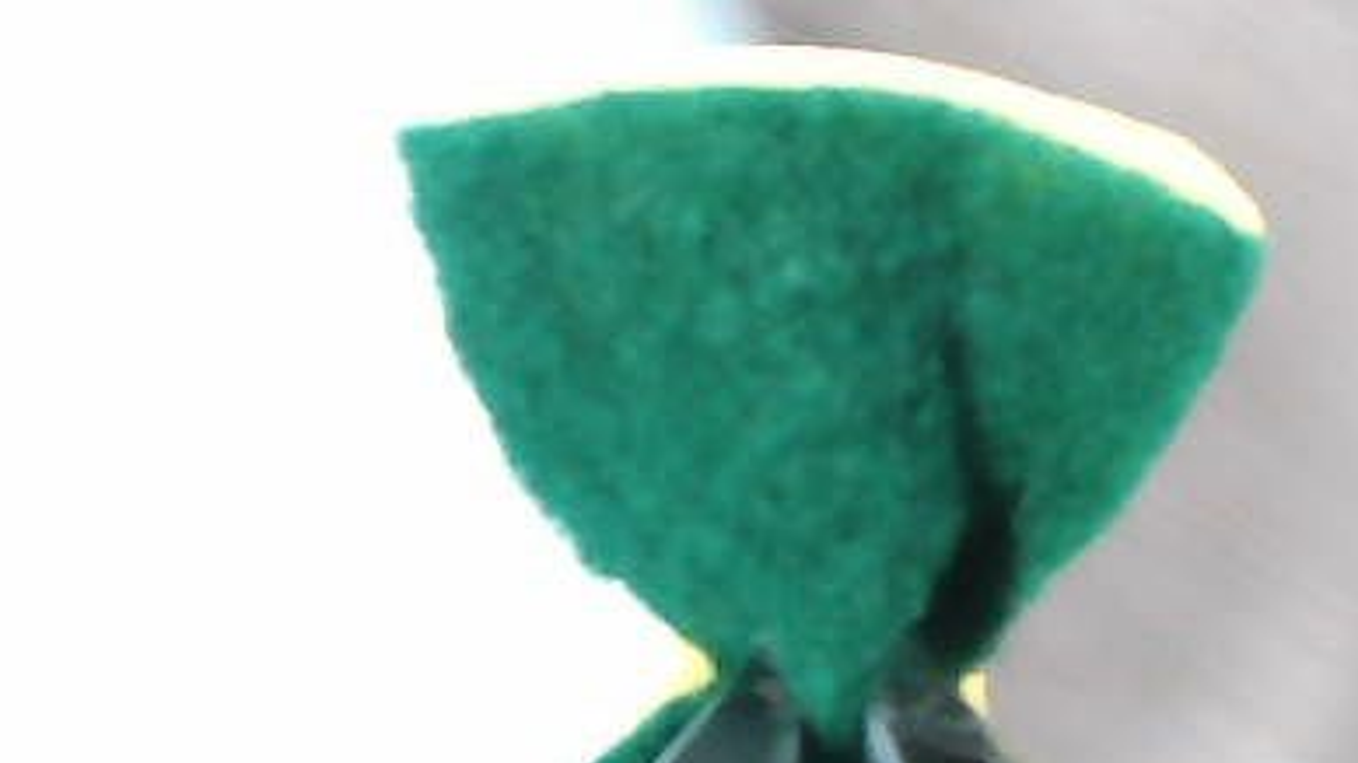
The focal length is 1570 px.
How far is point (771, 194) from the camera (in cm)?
11.9
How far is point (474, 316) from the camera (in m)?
0.123
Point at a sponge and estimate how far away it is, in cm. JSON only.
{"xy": [831, 334], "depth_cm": 11.9}
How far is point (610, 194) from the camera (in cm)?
12.0
